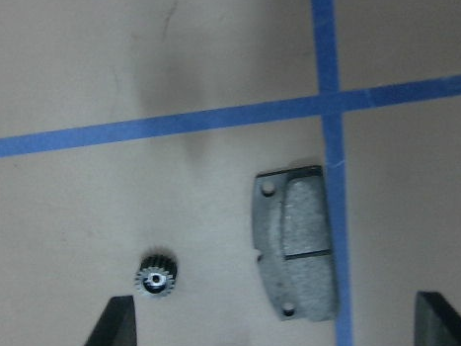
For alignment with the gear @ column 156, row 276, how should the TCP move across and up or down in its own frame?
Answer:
Go 2.2 inches to the left and 1.1 inches down.
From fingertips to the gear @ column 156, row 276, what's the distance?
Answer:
4.2 inches away.
